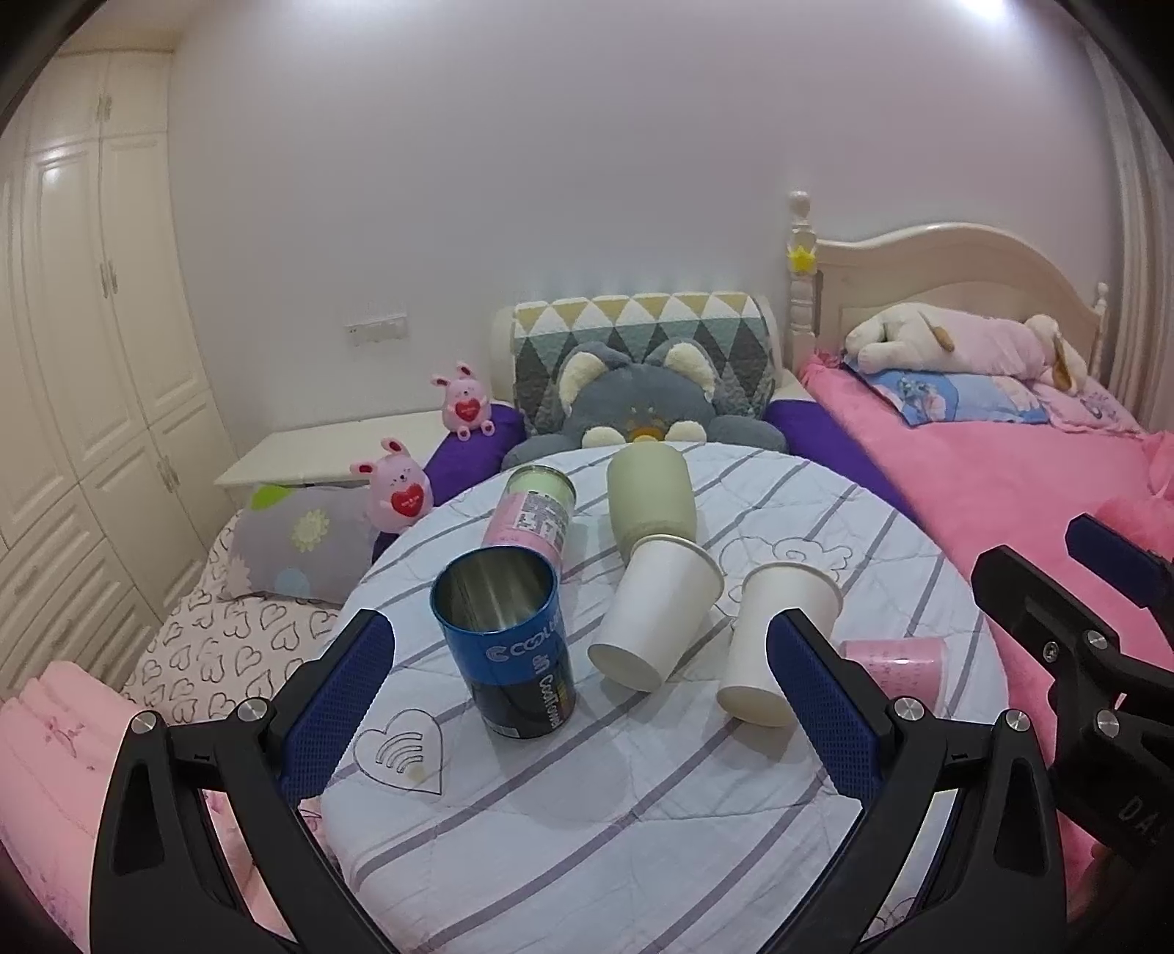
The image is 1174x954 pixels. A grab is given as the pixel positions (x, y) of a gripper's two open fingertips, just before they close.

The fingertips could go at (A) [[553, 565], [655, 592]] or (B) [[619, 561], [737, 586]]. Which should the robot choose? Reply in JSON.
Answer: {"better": "B", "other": "finger_hits_object"}

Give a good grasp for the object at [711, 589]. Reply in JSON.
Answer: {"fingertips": [[608, 592], [707, 627]]}

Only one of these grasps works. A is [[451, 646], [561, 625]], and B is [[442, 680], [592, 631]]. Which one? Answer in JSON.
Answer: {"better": "B", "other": "too_narrow"}

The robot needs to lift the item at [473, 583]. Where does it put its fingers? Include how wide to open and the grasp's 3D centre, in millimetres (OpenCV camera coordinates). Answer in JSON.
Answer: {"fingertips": [[428, 646], [579, 600]], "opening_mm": 86, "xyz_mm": [-40, 77, 231]}

